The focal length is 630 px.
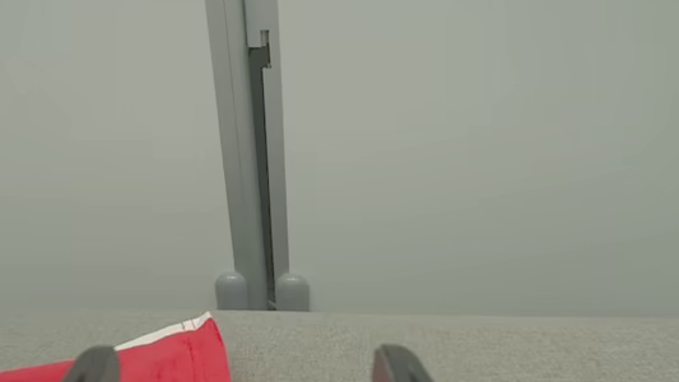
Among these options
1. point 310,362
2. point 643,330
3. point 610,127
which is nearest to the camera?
point 310,362

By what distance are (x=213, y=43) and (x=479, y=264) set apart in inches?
14.30

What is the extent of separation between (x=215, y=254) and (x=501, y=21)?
1.226 feet

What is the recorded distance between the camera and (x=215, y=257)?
732 millimetres

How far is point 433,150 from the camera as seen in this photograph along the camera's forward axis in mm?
675

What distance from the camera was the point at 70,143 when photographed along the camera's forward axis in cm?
68.8

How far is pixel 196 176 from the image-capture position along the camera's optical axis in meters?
0.697

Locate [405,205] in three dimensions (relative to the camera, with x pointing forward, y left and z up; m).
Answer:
(0.695, -0.067, -0.017)

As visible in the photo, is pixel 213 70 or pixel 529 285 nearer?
pixel 213 70

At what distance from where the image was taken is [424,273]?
72.2 centimetres

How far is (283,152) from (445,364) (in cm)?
38.4

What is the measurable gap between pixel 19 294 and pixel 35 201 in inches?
5.50

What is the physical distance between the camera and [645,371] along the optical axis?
0.342 meters

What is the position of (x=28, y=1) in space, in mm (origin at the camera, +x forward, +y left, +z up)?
(641, 317, 194)

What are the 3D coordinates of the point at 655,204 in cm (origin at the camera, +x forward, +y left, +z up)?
(68.0, -30.6, -1.7)

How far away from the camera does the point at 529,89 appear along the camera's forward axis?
65.1 centimetres

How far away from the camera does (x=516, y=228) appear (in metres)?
0.697

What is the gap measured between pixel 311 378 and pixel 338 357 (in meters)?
0.030

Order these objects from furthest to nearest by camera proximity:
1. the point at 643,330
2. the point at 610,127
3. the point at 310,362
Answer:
the point at 610,127
the point at 643,330
the point at 310,362

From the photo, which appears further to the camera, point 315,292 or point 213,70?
point 315,292

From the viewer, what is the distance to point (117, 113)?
0.676 m

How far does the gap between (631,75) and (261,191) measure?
368 millimetres
